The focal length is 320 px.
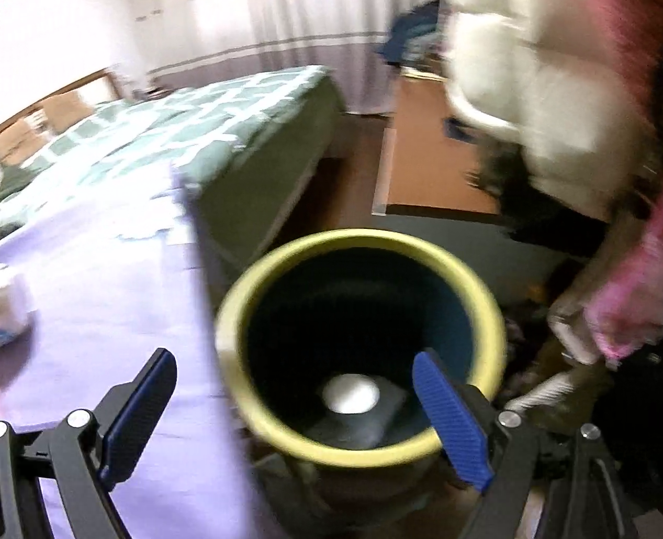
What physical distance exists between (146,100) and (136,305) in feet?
10.487

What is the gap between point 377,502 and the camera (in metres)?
0.368

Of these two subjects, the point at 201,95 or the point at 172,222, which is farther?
the point at 201,95

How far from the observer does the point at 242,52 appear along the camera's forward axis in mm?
2387

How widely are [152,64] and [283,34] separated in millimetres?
1484

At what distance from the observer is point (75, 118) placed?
167.5cm

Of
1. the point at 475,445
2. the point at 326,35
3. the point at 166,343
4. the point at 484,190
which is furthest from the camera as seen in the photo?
the point at 326,35

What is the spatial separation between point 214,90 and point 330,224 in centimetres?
113.3

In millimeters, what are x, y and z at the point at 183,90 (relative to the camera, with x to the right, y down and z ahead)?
(-1072, -1359, 1959)

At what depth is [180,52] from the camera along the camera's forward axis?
7.867 feet

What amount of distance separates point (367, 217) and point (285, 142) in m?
0.582

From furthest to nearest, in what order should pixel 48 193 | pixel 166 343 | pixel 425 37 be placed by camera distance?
1. pixel 425 37
2. pixel 48 193
3. pixel 166 343

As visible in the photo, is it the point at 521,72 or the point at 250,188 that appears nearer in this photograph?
the point at 521,72

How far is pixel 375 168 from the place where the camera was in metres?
1.958

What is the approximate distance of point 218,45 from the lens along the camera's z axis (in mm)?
2344

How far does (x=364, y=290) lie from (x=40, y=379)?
1.088 feet

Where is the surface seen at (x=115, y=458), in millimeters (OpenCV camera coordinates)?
(-52, 48, 56)

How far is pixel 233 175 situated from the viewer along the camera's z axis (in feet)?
2.869

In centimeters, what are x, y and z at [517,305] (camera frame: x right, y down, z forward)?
(43.2, 8.1, 64.8)

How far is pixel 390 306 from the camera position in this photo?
14.18 inches

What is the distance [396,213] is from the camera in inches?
23.27

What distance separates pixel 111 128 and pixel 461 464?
7.396ft
